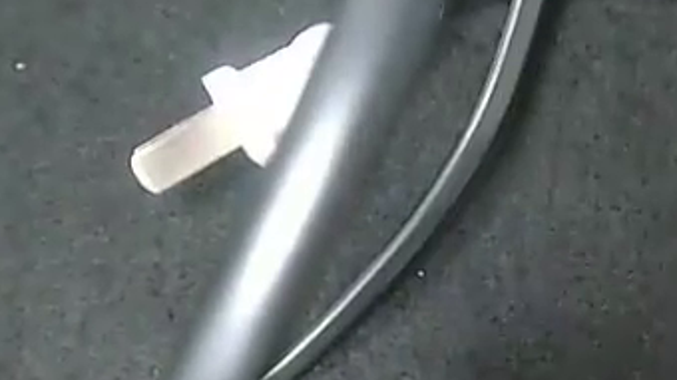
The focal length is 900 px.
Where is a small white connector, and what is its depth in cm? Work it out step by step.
Position in the image: (257, 96)
Edge pixels: (174, 185), (323, 25)
Size in pixels = √((323 − 174)² + (185 − 25)²) = 219 px
Physical size ≈ 3.2 cm
Distance = focal length × physical size ÷ size in pixels = 900 × 3.2 ÷ 219 = 13.2 cm
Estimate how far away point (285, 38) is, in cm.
14.7
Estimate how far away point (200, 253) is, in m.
0.149
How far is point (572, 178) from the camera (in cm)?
14.5
